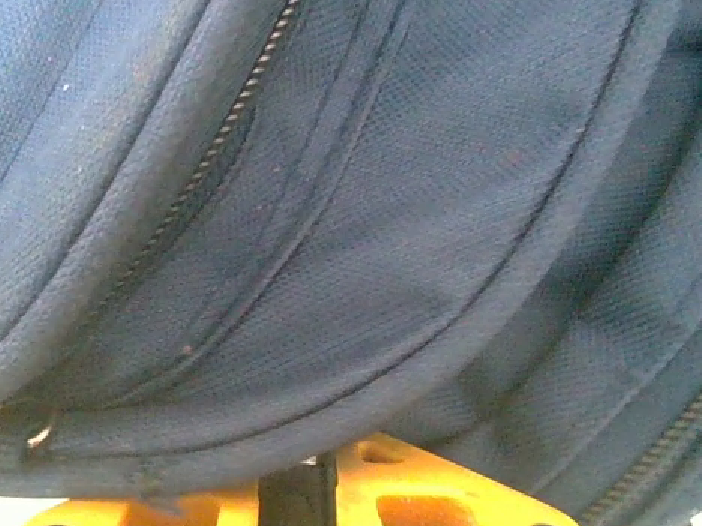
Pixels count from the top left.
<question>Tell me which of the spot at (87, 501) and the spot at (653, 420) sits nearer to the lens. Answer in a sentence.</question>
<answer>Of the spot at (87, 501) and the spot at (653, 420), the shallower in depth is the spot at (87, 501).</answer>
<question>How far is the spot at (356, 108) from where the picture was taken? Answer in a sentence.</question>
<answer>The z-distance from the camera to the spot at (356, 108) is 7.8 cm.</answer>
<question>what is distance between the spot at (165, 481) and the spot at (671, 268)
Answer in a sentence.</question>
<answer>In the real scene, the spot at (165, 481) and the spot at (671, 268) are separated by 7.7 cm, point to point.</answer>
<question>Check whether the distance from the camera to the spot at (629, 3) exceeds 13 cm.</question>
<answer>No.</answer>
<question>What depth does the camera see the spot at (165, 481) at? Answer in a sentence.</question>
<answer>The spot at (165, 481) has a depth from the camera of 7.1 cm.</answer>
